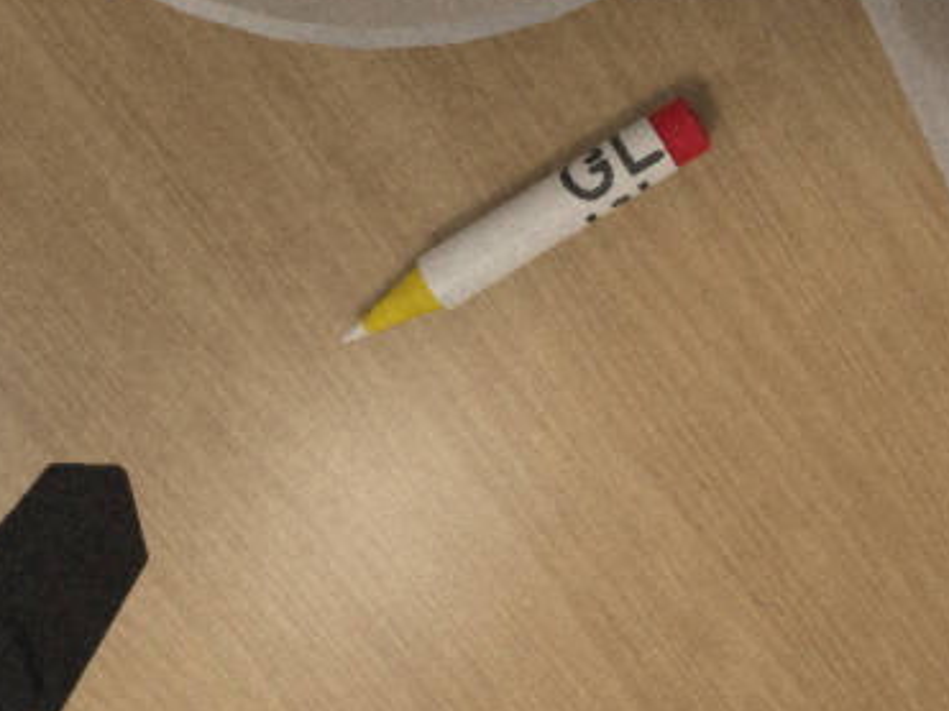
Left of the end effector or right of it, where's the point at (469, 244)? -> left
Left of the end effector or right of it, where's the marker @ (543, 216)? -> left
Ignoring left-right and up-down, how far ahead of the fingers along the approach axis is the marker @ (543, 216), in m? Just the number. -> 0.095
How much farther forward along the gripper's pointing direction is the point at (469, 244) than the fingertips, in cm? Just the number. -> 9.4
